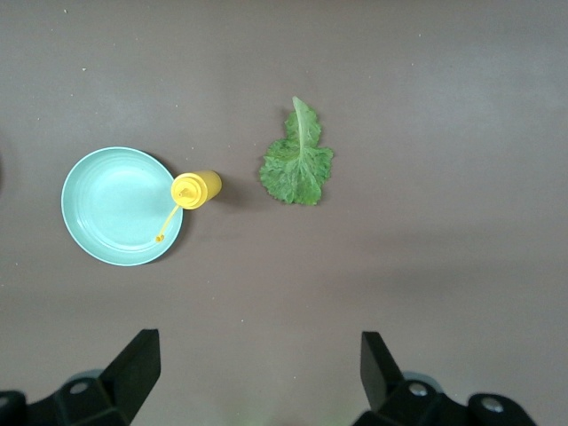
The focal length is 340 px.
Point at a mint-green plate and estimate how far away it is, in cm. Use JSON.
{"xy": [120, 206], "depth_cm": 58.2}
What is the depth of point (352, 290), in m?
0.622
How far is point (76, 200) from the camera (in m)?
0.570
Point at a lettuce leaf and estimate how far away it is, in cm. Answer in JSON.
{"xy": [298, 164], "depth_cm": 56.7}
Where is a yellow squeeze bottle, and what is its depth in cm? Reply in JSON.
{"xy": [195, 189], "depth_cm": 43.3}
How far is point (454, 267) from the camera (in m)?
0.619
